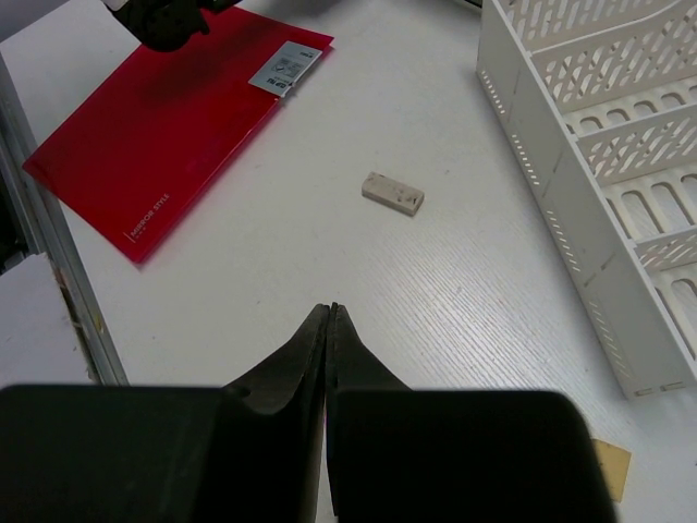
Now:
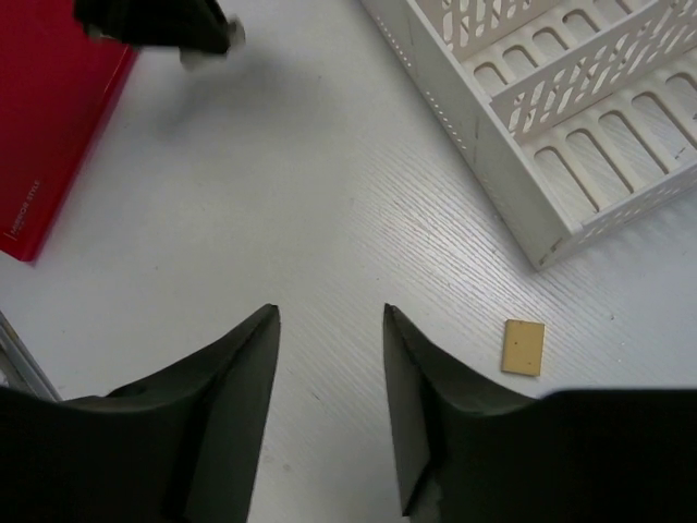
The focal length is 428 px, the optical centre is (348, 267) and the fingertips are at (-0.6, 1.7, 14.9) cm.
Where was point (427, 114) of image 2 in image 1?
[541, 228]
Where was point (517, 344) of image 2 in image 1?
[602, 465]
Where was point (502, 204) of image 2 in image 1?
[606, 330]
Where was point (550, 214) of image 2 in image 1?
[676, 359]
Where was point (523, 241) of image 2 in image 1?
[620, 369]
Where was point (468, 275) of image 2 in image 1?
[559, 385]
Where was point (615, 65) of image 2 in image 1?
out of view
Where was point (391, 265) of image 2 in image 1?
[486, 357]
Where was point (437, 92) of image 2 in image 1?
[564, 216]
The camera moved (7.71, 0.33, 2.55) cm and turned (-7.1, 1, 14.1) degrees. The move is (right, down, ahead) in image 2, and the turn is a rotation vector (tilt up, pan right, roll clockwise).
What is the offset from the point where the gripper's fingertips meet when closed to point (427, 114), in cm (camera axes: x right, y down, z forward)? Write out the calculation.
Match in image 1: (541, 228)
Lens distortion: small
Corrected for the turn = (541, 228) rotated by (7.1, -1, -14.1) degrees = (515, 128)
Parallax in x = 515 - 427 = 88 px
Pixels from centre = 515 - 348 = 167 px
Depth = (focal length * move right - pixels from centre * move ahead) / parallax = (428 * 7.71 - 167 * 2.55) / 88 = (3299.88 - 425.85) / 88 = 2874.03 / 88 = 32.7 cm
Right of the camera = (x - centre x) * depth / focal length = (427 - 348) * 32.7 / 428 = 6.0 cm
Down from the camera = (y - centre y) * depth / focal length = (114 - 267) * 32.7 / 428 = -11.7 cm
From the fingertips = (right, down, depth) - fingertips = (6.0, -11.7, 32.7) - (-0.6, 1.7, 14.9) = (6.6, -13.4, 17.8) cm
Is that point where the fingertips would close? no
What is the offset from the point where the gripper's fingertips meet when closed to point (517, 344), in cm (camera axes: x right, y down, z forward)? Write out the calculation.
Match in image 1: (602, 465)
Lens distortion: small
Corrected for the turn = (602, 465) rotated by (7.1, -1, -14.1) degrees = (615, 340)
Parallax in x = 615 - 517 = 98 px
Pixels from centre = 615 - 348 = 267 px
Depth = (focal length * move right - pixels from centre * move ahead) / parallax = (428 * 7.71 - 267 * 2.55) / 98 = (3299.88 - 680.85) / 98 = 2619.03 / 98 = 26.7 cm
Right of the camera = (x - centre x) * depth / focal length = (517 - 348) * 26.7 / 428 = 10.5 cm
Down from the camera = (y - centre y) * depth / focal length = (344 - 267) * 26.7 / 428 = 4.8 cm
From the fingertips = (right, down, depth) - fingertips = (10.5, 4.8, 26.7) - (-0.6, 1.7, 14.9) = (11.1, 3.1, 11.8) cm
Is that point where the fingertips would close? no
